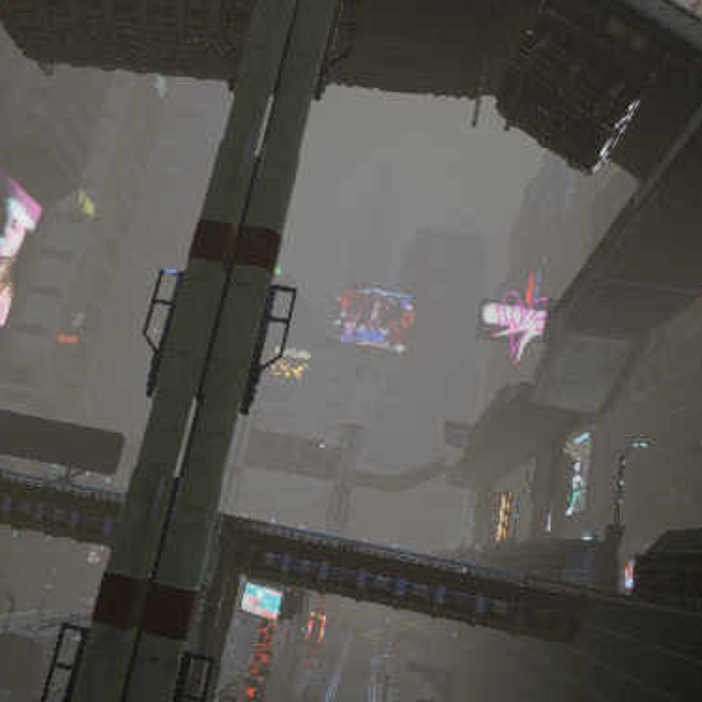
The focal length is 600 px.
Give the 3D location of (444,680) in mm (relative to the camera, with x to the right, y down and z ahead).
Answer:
(6619, 23605, 40509)

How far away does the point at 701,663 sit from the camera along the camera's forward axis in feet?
40.0

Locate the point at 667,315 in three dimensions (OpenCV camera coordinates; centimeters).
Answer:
(1580, -153, 3122)

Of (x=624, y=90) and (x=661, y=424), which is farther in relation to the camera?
(x=661, y=424)

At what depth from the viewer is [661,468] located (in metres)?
40.8

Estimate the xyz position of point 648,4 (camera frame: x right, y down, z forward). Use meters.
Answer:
(8.76, -10.07, 19.50)

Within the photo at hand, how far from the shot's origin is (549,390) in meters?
38.8

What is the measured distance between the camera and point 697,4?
56.8 metres

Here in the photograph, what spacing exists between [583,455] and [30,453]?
4808 cm

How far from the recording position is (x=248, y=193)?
16.6m

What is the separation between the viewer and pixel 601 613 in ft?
58.4

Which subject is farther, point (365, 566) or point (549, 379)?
point (549, 379)

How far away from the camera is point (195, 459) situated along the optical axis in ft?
45.2

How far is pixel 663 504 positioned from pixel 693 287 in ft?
58.3

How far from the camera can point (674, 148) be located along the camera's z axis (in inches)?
809

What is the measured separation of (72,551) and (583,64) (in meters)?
63.1

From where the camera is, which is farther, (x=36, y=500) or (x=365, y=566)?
(x=36, y=500)

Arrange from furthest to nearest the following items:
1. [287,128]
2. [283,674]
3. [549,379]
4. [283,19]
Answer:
[283,674]
[549,379]
[283,19]
[287,128]

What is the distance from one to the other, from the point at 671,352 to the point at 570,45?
2847 cm

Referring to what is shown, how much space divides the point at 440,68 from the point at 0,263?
60.8 meters

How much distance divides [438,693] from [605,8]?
40.4 m

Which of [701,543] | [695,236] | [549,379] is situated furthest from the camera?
[549,379]

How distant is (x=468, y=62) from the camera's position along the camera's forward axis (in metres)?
22.8
